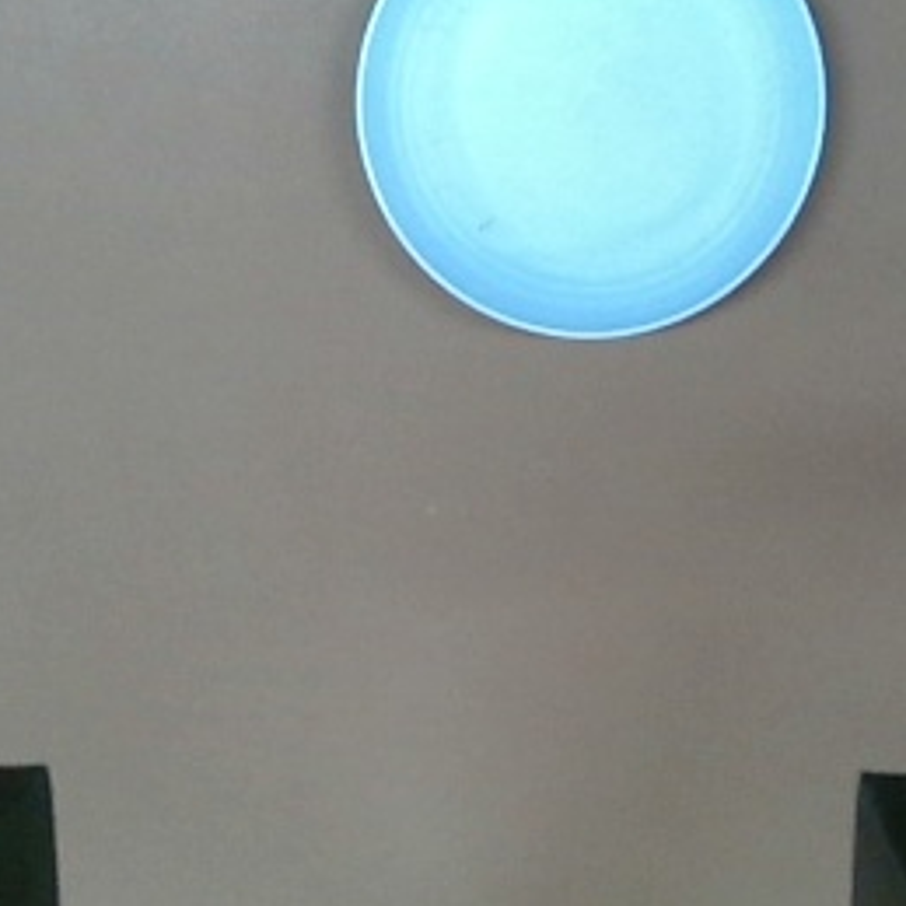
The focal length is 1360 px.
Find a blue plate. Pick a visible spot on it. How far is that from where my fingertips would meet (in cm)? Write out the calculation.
Where the fingertips would meet: at (454, 853), depth ≈ 16.4 cm
Blue plate: at (592, 64), depth ≈ 58.8 cm
Forward = object depth - fingertip depth = 58.8 - 16.4 = 42.4 cm
Right of the fingertips ≈ 3.3 cm
Down from the fingertips ≈ -18.2 cm
Distance = √(forward² + right² + down²) = √(42.4² + 3.3² + (-18.2)²) = 46.3 cm
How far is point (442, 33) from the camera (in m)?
0.59
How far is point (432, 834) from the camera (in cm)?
67.9
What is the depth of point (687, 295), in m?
0.59
